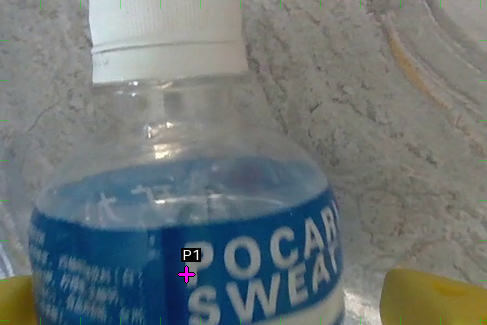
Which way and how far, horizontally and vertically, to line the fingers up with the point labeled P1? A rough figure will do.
Left: 5mm / up: 26mm

